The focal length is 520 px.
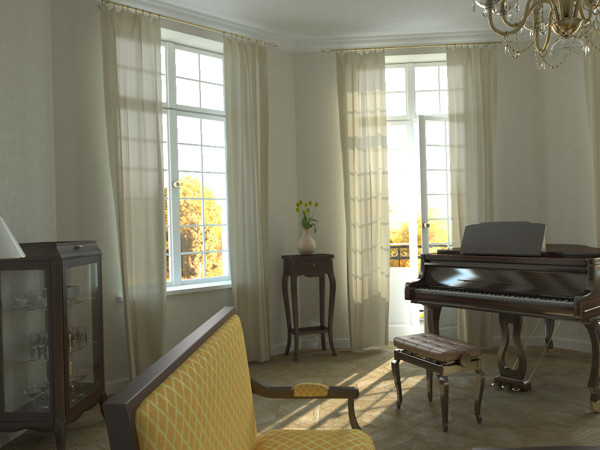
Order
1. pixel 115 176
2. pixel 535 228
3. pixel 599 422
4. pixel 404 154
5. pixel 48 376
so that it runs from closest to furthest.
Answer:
pixel 48 376, pixel 599 422, pixel 535 228, pixel 115 176, pixel 404 154

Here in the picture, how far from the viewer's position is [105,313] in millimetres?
4612

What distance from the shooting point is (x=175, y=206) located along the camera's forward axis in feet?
17.7

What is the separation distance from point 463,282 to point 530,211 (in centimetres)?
199

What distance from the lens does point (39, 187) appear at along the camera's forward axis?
4.12 metres

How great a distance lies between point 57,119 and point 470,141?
4220 mm

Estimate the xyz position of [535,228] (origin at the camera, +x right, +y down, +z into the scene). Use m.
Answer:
(1.91, 0.03, 4.21)

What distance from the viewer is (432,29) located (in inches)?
228

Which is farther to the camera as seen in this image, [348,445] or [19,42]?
[19,42]

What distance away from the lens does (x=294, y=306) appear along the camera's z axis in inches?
219

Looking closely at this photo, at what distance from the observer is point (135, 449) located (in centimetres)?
112

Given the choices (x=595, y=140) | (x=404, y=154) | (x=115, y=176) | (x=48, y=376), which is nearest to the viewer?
(x=48, y=376)

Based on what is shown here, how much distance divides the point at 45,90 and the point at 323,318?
3.63 m

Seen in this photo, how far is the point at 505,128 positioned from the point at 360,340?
9.68 ft

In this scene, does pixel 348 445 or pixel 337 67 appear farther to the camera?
pixel 337 67

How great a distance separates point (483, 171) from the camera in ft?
19.2

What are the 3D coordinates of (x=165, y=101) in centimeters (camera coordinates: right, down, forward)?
(-139, -128, 538)

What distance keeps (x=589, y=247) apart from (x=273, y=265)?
10.3 feet

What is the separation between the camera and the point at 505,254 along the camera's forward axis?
4.31 m

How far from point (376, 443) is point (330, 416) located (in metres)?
0.58

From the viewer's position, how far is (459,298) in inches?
171

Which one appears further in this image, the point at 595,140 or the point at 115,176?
the point at 595,140

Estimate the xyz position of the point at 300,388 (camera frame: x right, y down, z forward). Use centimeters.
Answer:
(0, 75, 240)
